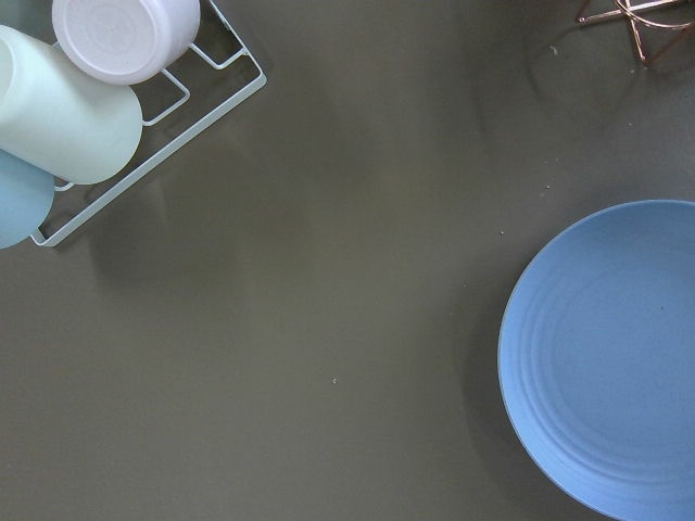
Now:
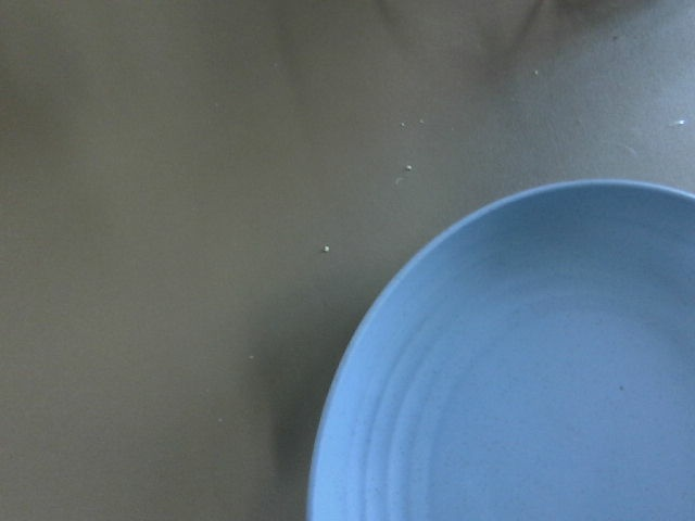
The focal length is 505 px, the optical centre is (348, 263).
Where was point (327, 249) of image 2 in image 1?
[502, 232]
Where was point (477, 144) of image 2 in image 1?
[589, 172]
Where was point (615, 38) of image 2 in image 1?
[686, 97]
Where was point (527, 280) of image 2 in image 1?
[612, 250]
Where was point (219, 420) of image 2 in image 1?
[449, 314]
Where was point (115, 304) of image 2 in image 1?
[400, 259]
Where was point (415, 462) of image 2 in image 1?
[545, 338]
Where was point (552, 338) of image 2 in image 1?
[624, 280]
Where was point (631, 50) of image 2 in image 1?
out of view
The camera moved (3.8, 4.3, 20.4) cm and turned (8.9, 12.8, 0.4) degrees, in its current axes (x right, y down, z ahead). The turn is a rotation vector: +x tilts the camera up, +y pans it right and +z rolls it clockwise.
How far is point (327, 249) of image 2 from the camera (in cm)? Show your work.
In image 1: (502, 232)
Lens distortion: small
Without the rotation = (502, 232) rotated by (-8.9, -12.8, -0.4) degrees = (385, 310)
Disparity in y = 310 - 249 = 61 px
Pixels from centre = 310 - 263 = 47 px
Depth = (focal length * move down - pixels from centre * move ahead) / disparity = (505 * 4.3 - 47 * 20.4) / 61 = (2171.5 - 958.8) / 61 = 1212.7 / 61 = 19.9 cm
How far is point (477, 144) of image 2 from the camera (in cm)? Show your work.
In image 1: (589, 172)
Lens distortion: small
Without the rotation = (589, 172) rotated by (-8.9, -12.8, -0.4) degrees = (459, 254)
Disparity in y = 254 - 144 = 110 px
Pixels from centre = 254 - 263 = -9 px
Depth = (focal length * move down - pixels from centre * move ahead) / disparity = (505 * 4.3 - (-9) * 20.4) / 110 = (2171.5 - (-183.6)) / 110 = 2355.1 / 110 = 21.4 cm
